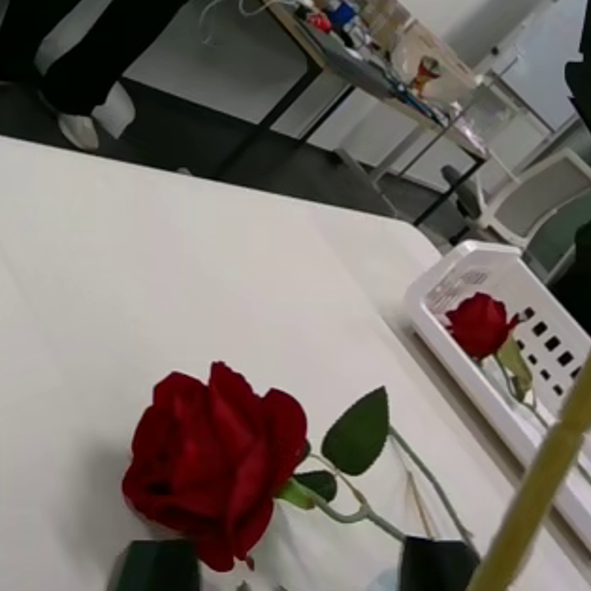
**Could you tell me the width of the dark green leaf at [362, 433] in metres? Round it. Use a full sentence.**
To fit around the dark green leaf at [362, 433], the fingers should spread 0.03 m.

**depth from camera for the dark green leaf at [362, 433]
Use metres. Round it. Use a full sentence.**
The camera is separated from the dark green leaf at [362, 433] by 0.43 m.

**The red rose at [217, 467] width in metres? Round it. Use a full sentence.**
The red rose at [217, 467] is roughly 0.08 m across.

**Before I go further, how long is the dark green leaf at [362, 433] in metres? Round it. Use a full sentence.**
The estimate for the length of the dark green leaf at [362, 433] is 0.05 m.

